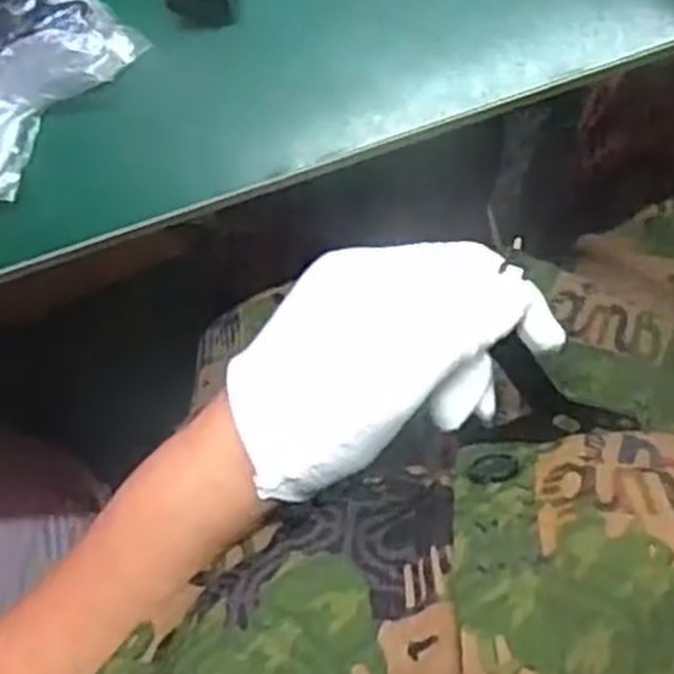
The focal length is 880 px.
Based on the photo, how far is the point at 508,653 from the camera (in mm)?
256

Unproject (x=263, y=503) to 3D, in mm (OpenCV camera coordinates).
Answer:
(-25, 56, 328)

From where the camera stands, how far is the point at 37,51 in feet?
1.12

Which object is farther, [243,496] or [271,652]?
[243,496]

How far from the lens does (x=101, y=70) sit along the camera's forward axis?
1.134 feet

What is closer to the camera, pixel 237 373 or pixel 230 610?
pixel 230 610

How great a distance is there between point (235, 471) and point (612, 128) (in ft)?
1.27

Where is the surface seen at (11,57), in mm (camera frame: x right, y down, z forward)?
(-129, -111, 344)

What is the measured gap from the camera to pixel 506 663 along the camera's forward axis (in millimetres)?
253

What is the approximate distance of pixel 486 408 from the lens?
0.36m

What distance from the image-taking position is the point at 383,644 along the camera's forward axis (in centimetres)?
27.2

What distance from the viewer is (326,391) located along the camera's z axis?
31.6 centimetres

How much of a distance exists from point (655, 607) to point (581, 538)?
0.03 metres

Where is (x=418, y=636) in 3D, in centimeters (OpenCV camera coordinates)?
(2.4, 8.3, 27.1)

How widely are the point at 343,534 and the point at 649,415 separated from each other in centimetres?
16.5

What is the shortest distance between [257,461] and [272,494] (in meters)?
0.01

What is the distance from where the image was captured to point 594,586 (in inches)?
10.09

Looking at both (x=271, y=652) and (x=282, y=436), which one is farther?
(x=282, y=436)

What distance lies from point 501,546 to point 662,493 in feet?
0.18

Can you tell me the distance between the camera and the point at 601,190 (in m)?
0.60

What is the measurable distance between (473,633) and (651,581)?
0.05 metres
